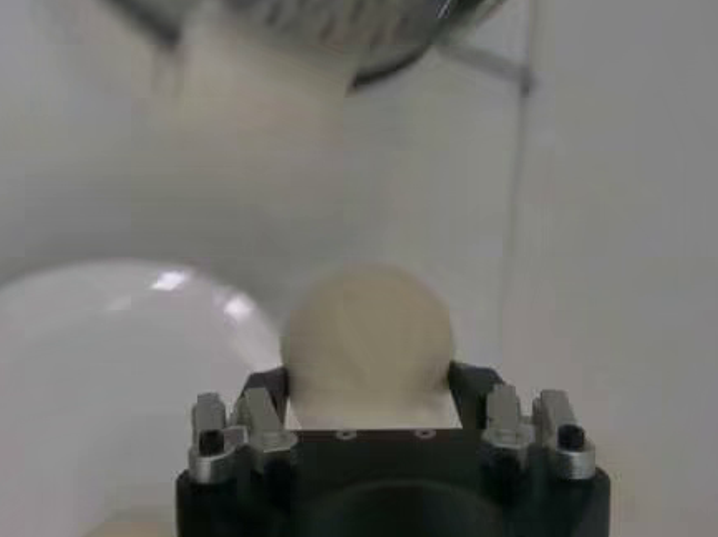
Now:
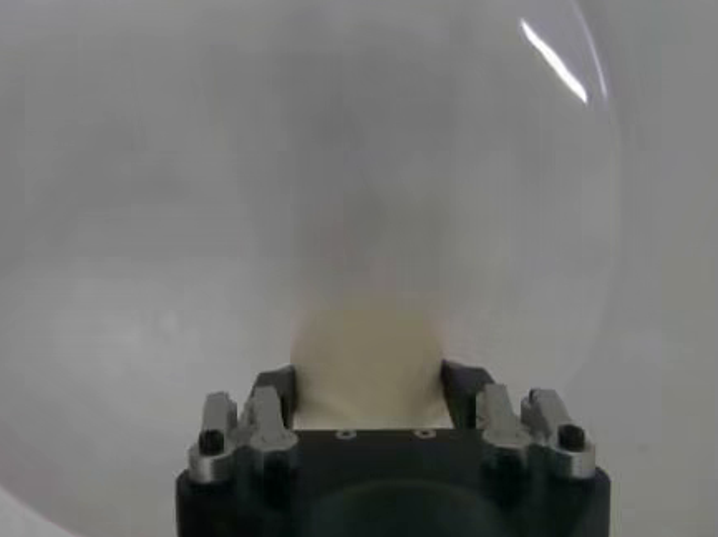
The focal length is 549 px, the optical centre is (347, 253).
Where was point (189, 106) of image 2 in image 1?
[81, 394]
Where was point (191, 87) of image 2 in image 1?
[84, 383]
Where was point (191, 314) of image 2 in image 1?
[57, 518]
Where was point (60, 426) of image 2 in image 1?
out of view
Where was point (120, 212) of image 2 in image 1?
[25, 455]
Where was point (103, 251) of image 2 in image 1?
[9, 478]
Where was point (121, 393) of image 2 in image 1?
out of view
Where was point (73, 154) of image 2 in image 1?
[4, 420]
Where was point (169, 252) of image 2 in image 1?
[51, 480]
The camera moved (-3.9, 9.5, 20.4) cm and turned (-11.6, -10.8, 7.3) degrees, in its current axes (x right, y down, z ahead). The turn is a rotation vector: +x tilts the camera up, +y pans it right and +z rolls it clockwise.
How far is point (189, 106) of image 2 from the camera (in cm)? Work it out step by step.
Same point in image 1: (81, 394)
Lens distortion: small
Without the rotation = (81, 394) rotated by (11.6, 10.8, -7.3) degrees = (217, 298)
Disparity in y = 298 - 106 = 192 px
Pixels from centre = 298 - 253 = 45 px
Depth = (focal length * move down - pixels from centre * move ahead) / disparity = (549 * 9.5 - 45 * 20.4) / 192 = (5215.5 - 918) / 192 = 4297.5 / 192 = 22.4 cm
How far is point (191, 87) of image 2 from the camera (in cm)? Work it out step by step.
Same point in image 1: (84, 383)
Lens distortion: small
Without the rotation = (84, 383) rotated by (11.6, 10.8, -7.3) degrees = (218, 288)
Disparity in y = 288 - 87 = 201 px
Pixels from centre = 288 - 253 = 35 px
Depth = (focal length * move down - pixels from centre * move ahead) / disparity = (549 * 9.5 - 35 * 20.4) / 201 = (5215.5 - 714) / 201 = 4501.5 / 201 = 22.4 cm
